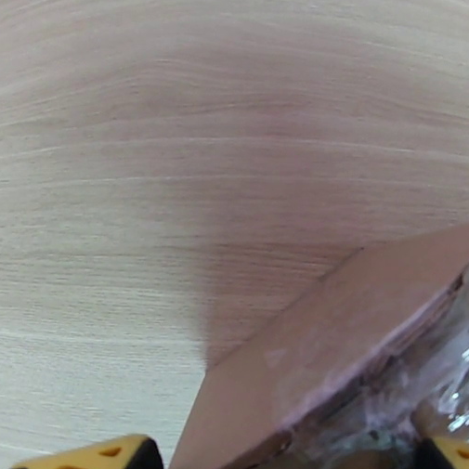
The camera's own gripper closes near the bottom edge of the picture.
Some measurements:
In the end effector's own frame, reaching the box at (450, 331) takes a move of 4 cm to the right, 3 cm up and 1 cm forward.
